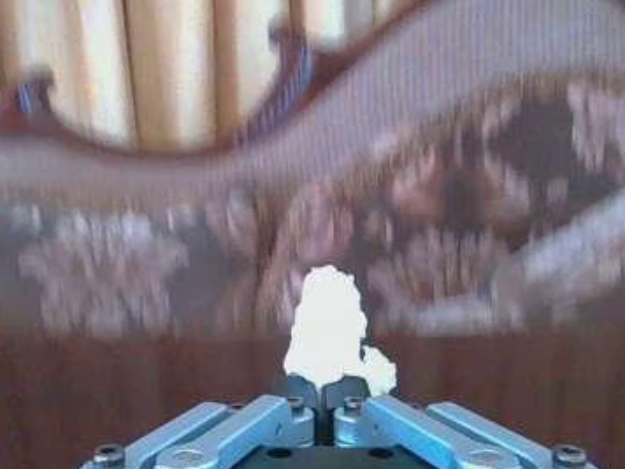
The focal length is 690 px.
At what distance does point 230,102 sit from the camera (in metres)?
2.04

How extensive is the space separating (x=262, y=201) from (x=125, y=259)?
0.29 meters

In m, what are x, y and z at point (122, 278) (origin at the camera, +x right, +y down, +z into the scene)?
(-0.366, 0.084, 1.303)

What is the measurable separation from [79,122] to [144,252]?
87.7cm

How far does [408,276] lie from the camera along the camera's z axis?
1.25m

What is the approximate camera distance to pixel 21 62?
6.564ft

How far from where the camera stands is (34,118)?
1.50m

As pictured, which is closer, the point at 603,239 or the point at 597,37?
the point at 603,239

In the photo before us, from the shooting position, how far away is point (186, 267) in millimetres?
1318

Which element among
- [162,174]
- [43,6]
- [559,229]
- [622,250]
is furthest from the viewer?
[43,6]

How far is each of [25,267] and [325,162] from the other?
63.9 cm

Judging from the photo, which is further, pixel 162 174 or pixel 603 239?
pixel 162 174

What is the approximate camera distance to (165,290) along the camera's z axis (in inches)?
51.50

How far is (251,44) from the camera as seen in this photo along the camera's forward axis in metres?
1.98

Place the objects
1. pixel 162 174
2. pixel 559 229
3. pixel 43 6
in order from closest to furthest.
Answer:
pixel 559 229, pixel 162 174, pixel 43 6

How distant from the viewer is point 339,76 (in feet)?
4.93

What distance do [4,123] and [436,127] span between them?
0.95 m

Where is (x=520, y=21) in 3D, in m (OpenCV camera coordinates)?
(0.424, -0.435, 1.416)

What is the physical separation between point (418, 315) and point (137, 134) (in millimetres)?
1164

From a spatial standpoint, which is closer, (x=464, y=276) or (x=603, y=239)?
(x=603, y=239)

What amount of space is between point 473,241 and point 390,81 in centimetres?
40.8

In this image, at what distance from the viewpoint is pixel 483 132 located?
1.26 meters

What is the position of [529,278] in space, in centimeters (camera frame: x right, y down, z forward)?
(33.4, 6.8, 107.8)
